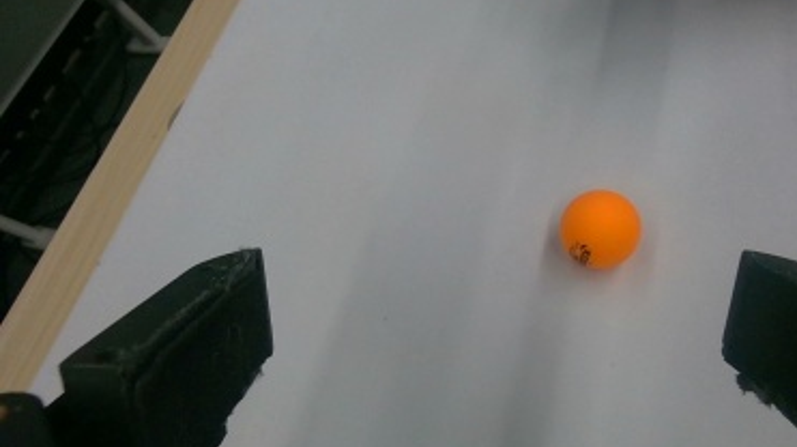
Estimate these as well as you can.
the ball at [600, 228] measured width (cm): 3.9
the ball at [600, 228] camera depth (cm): 22.4
